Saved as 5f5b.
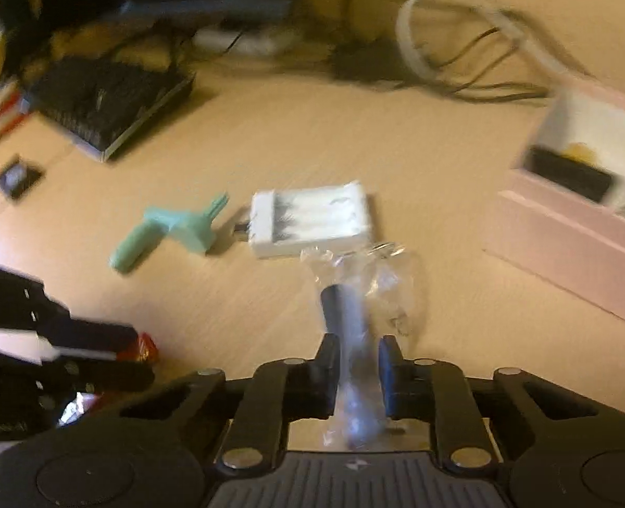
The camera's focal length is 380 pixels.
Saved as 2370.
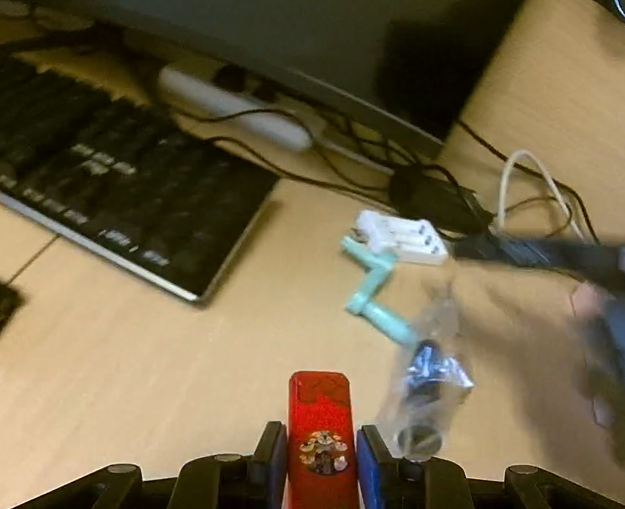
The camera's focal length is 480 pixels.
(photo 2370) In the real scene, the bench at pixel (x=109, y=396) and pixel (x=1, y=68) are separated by 32 cm, point to point.
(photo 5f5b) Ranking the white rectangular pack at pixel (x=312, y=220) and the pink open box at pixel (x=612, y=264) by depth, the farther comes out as the white rectangular pack.
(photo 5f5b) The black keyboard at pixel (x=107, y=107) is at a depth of 38 cm.
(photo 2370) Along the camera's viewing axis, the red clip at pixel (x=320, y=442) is 14 cm out.
